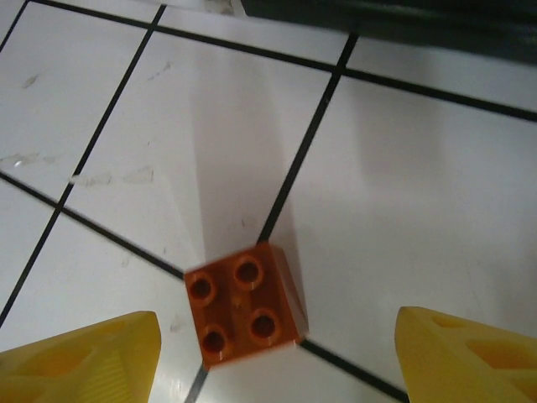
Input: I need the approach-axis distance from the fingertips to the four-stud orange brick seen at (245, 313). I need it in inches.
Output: 0.3 in.
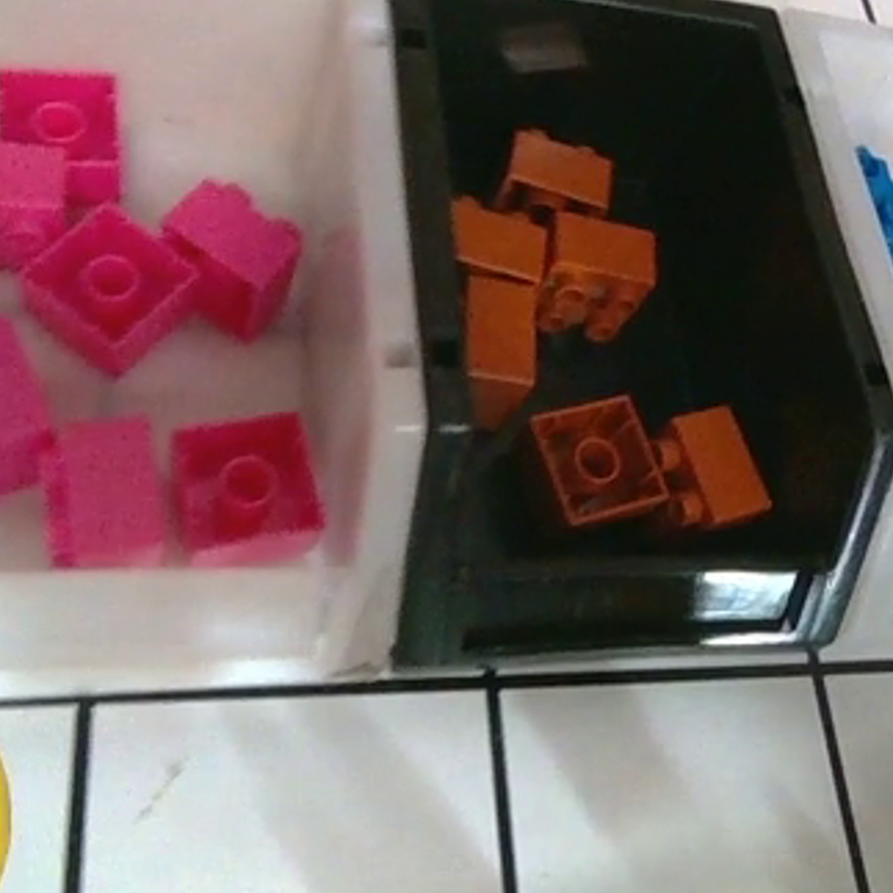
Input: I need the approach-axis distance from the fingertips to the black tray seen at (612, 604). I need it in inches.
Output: 5.6 in.
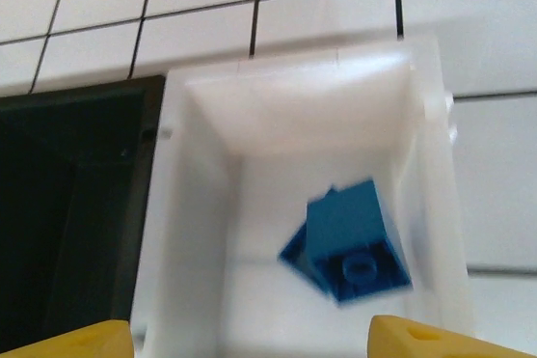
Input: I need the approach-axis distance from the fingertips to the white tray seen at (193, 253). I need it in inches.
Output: 3.3 in.
